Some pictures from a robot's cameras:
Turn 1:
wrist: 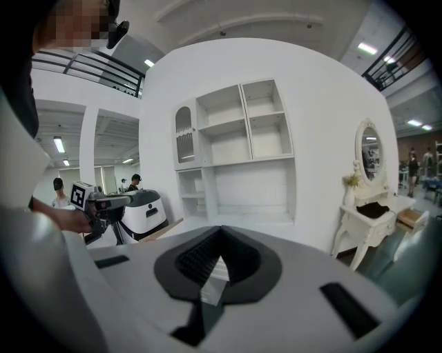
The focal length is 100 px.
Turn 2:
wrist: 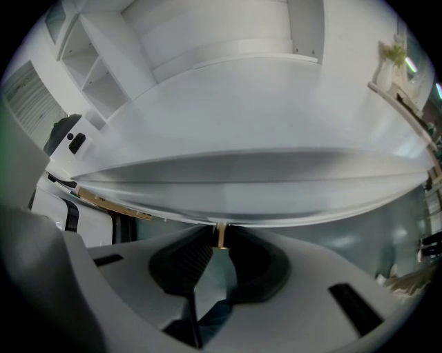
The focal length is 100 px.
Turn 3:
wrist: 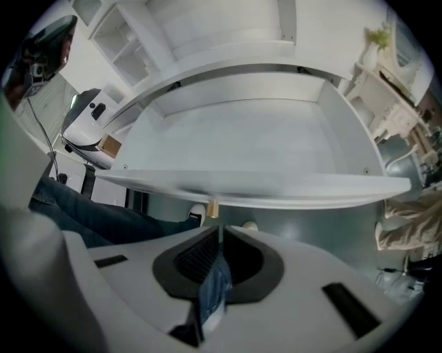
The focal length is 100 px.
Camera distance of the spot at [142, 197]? 120.5cm
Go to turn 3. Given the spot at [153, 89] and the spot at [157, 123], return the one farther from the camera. The spot at [157, 123]
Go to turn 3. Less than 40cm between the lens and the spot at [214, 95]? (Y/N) Y
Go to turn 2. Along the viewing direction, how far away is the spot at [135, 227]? 95.2cm
